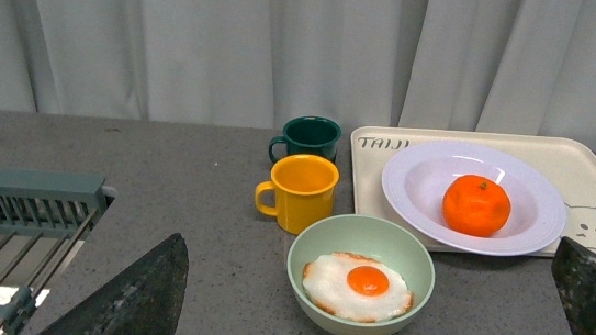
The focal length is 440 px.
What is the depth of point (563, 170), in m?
0.67
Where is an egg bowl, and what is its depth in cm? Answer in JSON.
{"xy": [360, 279], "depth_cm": 42.7}
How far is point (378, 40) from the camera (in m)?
0.63
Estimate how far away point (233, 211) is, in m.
0.55
